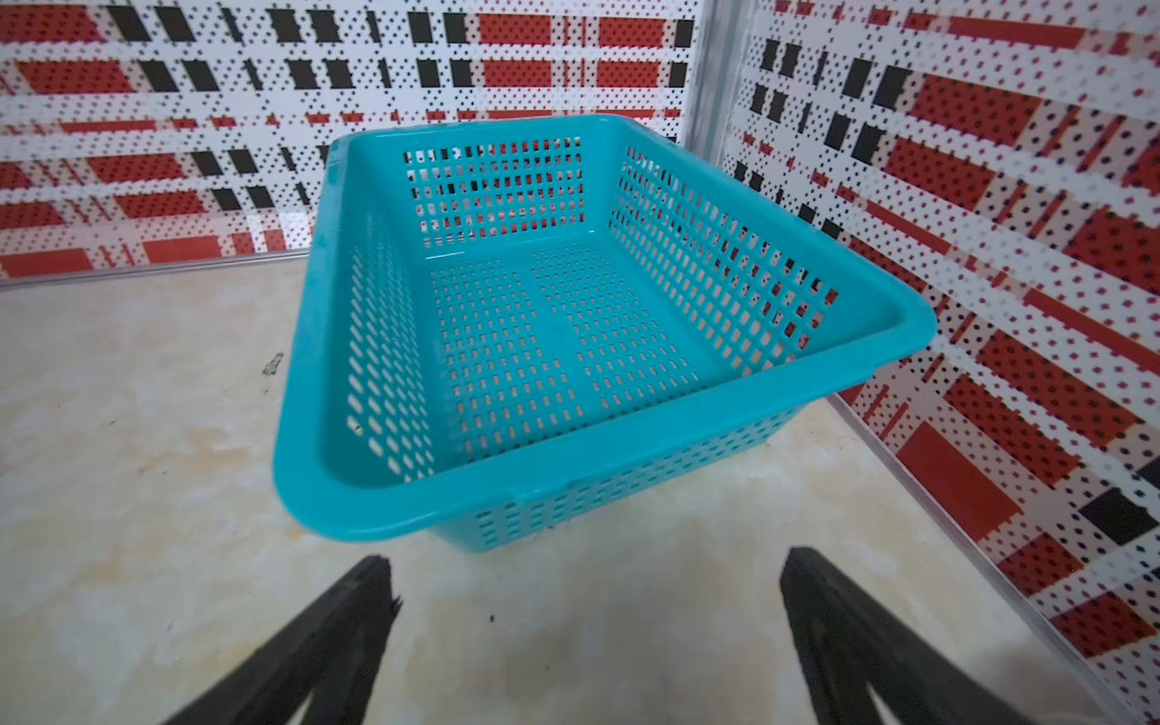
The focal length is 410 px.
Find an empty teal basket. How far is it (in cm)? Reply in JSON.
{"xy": [438, 500], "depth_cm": 11.6}
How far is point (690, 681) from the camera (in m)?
0.17
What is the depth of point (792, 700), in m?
0.17
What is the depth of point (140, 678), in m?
0.17
